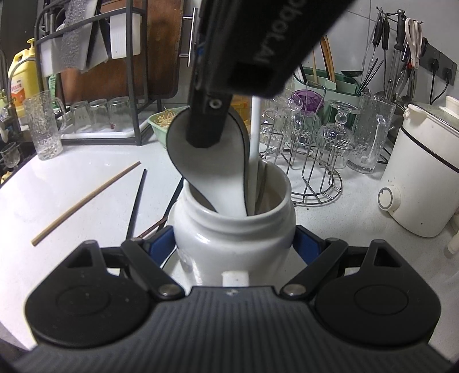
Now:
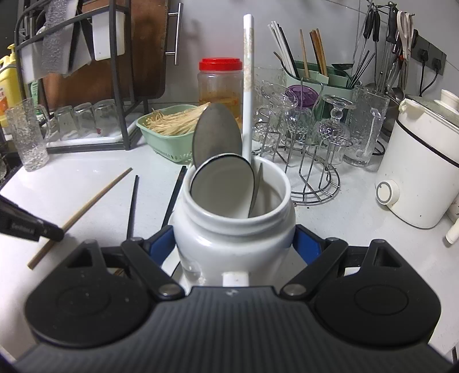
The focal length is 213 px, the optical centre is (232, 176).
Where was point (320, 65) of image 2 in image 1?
[329, 72]
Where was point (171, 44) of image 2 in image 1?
[185, 46]
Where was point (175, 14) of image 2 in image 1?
[190, 18]
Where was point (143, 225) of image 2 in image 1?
[146, 214]
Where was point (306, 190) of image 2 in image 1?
[307, 191]
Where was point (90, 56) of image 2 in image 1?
[107, 54]
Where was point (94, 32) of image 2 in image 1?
[111, 31]
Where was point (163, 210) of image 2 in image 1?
[166, 202]
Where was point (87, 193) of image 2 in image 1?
[96, 182]
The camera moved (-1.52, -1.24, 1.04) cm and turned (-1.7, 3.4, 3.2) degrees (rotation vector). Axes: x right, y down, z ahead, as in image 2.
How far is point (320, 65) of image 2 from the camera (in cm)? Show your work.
Match in image 1: (329, 72)
Lens distortion: too large to triangulate
Depth ~ 38.3 cm
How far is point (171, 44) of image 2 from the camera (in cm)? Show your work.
Match in image 1: (185, 46)
Lens distortion: too large to triangulate
Depth ~ 38.5 cm
